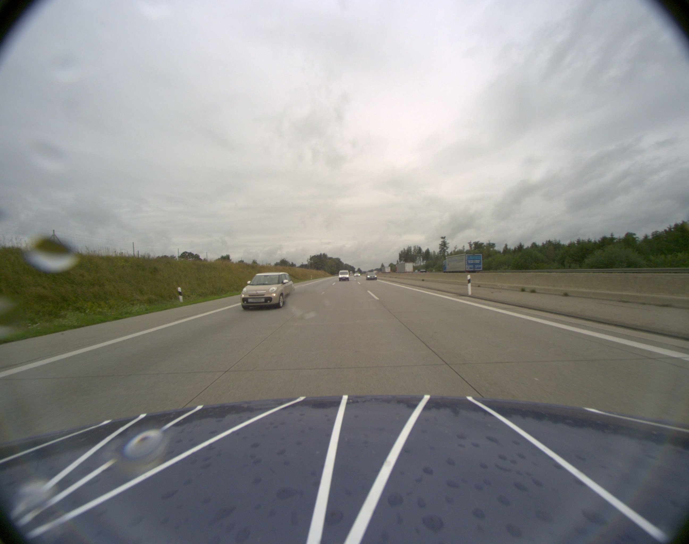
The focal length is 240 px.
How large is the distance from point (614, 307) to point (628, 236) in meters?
64.0

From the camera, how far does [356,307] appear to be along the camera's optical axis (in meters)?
11.1

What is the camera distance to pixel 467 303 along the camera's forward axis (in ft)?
36.1

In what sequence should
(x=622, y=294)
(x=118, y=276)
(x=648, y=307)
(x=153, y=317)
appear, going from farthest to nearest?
(x=118, y=276) > (x=153, y=317) > (x=622, y=294) > (x=648, y=307)

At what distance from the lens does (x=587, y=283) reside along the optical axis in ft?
29.0

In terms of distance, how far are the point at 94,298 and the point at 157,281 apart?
4.94 m

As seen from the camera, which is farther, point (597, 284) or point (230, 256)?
point (230, 256)

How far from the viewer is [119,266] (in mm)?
16242

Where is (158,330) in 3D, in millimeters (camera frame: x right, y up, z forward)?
(-5985, -1799, 7743)

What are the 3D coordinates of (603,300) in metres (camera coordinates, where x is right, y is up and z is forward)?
(8.72, -0.87, 8.19)

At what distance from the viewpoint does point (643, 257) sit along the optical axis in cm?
4661

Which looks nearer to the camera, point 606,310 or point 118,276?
point 606,310

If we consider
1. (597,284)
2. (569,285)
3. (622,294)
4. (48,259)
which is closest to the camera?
(622,294)

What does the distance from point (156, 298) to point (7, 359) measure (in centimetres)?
1174

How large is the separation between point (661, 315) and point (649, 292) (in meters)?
0.90

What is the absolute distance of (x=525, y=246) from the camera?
7819cm

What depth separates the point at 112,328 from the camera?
834 centimetres

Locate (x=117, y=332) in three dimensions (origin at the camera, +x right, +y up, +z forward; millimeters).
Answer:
(-7153, -1822, 7575)

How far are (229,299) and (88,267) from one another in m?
7.96

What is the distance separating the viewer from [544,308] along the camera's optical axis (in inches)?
348

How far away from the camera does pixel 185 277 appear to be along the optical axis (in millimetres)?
21608

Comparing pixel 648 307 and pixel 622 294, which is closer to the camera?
pixel 648 307

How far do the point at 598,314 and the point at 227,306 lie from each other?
1509 centimetres
